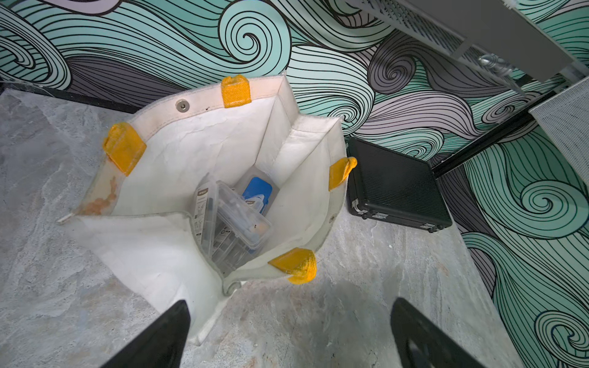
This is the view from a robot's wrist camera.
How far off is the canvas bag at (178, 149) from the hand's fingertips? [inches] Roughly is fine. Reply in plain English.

10 inches away.

